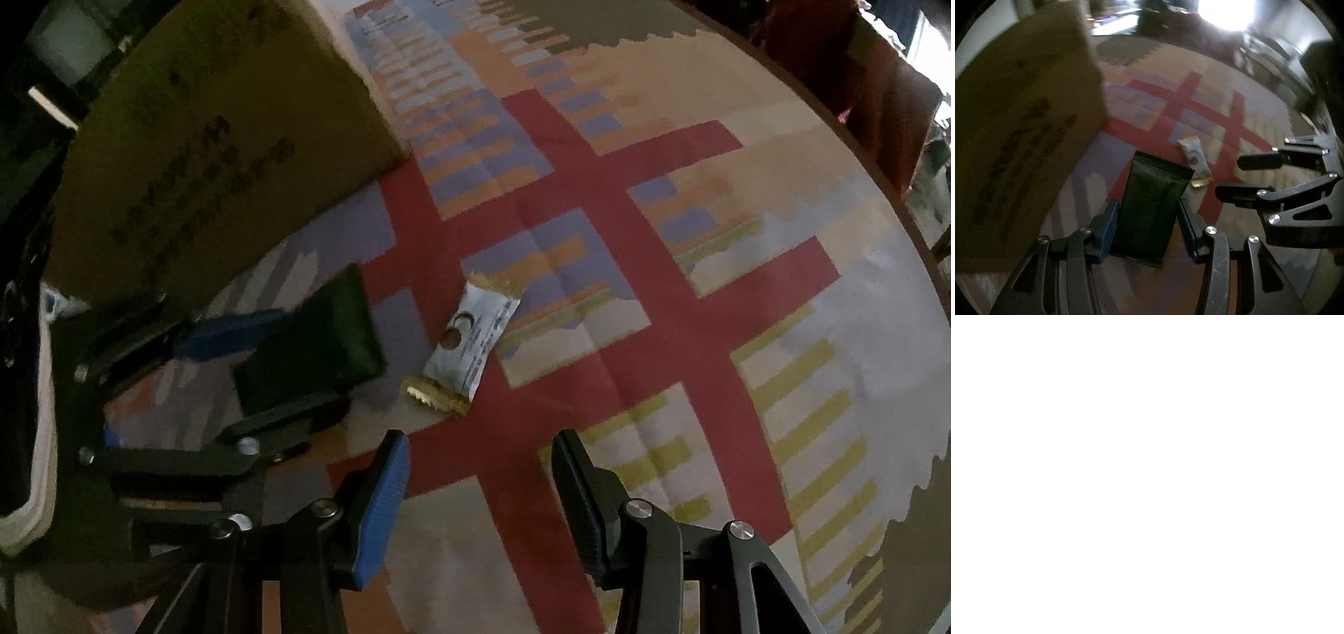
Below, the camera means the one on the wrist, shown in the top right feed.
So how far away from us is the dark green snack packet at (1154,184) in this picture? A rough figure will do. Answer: 12 cm.
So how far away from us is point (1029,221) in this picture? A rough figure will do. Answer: 11 cm.
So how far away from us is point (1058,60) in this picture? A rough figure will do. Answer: 7 cm.
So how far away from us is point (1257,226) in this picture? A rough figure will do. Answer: 13 cm.
